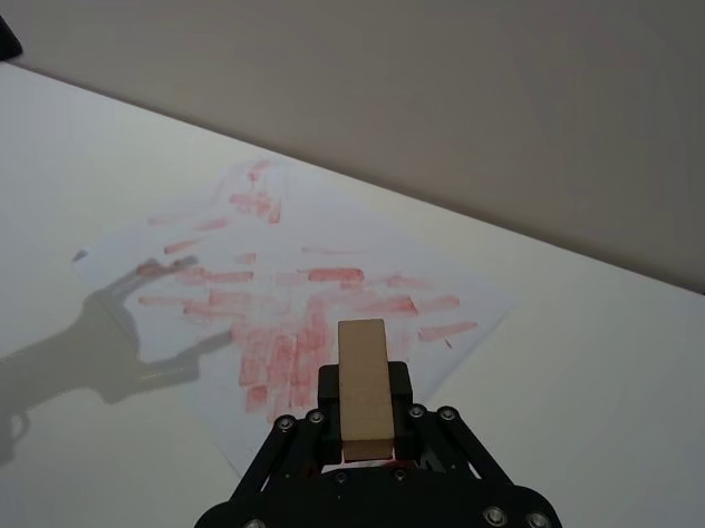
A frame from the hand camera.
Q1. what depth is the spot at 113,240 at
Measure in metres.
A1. 0.374

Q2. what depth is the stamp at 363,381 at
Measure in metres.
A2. 0.155

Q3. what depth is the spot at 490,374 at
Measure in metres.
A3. 0.279

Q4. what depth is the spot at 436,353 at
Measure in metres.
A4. 0.290

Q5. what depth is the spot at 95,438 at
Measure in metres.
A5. 0.261

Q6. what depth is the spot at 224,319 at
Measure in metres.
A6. 0.314

